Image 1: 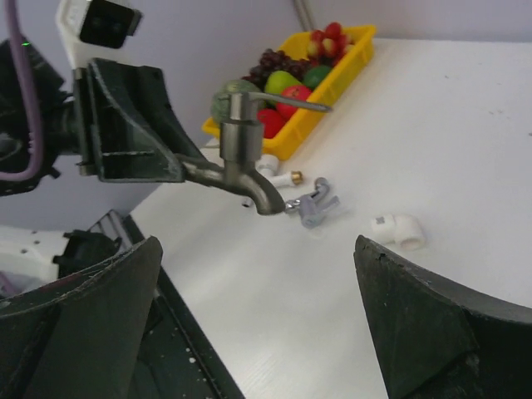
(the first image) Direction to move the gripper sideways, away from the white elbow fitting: left.
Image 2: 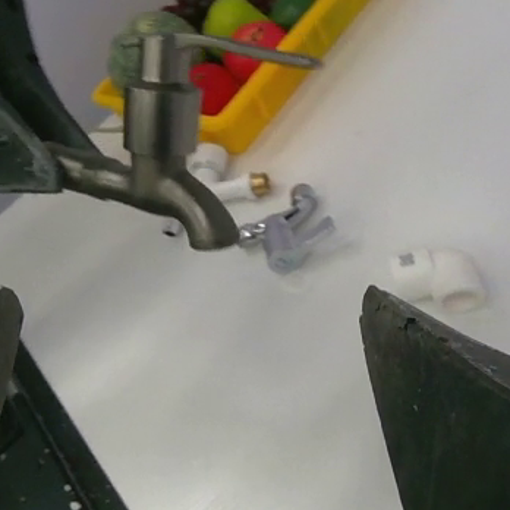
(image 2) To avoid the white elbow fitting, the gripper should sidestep left.
